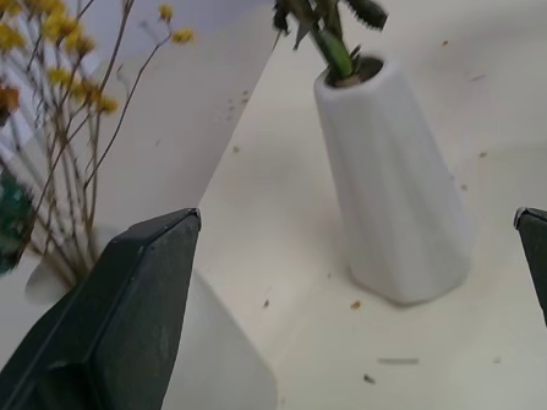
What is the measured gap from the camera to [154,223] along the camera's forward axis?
9.2 cm

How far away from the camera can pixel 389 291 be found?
287 mm

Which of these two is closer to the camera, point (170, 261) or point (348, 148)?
point (170, 261)

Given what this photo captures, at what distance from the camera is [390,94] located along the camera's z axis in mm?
212

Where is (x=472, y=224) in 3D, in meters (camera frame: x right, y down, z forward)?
(0.133, 0.013, 0.311)

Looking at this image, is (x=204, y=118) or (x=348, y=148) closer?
(x=348, y=148)

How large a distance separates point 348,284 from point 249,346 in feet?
0.300

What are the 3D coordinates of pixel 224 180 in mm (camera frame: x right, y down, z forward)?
(-45, -23, 458)

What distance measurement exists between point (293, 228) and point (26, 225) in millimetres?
218

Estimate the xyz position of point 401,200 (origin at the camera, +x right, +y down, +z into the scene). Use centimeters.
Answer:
(6.6, -0.2, 24.1)

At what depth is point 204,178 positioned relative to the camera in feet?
1.551

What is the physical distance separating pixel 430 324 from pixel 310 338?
7.3 centimetres

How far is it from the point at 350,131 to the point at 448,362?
0.442 feet

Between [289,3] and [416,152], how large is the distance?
92 mm

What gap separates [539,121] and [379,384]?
0.243 m

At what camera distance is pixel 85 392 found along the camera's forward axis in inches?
2.48

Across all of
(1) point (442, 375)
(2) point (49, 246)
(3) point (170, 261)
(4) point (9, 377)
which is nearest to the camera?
(4) point (9, 377)

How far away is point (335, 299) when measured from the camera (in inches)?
12.29

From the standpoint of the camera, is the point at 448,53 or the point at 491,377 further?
the point at 448,53

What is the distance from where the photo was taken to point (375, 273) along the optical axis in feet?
0.935

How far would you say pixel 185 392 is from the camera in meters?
0.215

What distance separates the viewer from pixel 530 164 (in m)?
0.331

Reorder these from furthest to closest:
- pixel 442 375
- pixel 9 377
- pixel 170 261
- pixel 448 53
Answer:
pixel 448 53 → pixel 442 375 → pixel 170 261 → pixel 9 377
